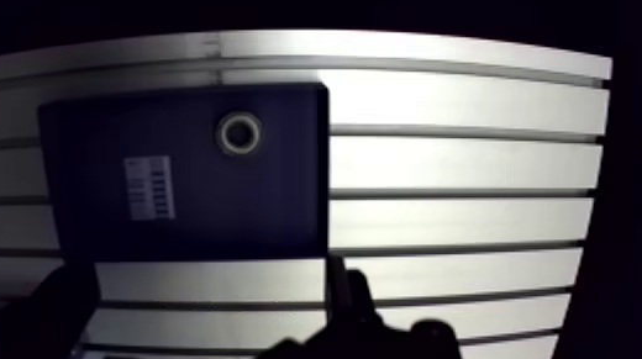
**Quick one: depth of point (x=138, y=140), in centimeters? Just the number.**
33.2

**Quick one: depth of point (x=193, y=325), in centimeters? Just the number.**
38.9

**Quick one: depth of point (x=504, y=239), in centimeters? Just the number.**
38.9

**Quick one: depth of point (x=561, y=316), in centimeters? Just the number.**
42.2

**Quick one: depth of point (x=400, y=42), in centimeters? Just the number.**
33.4

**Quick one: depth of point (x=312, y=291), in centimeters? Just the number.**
38.7

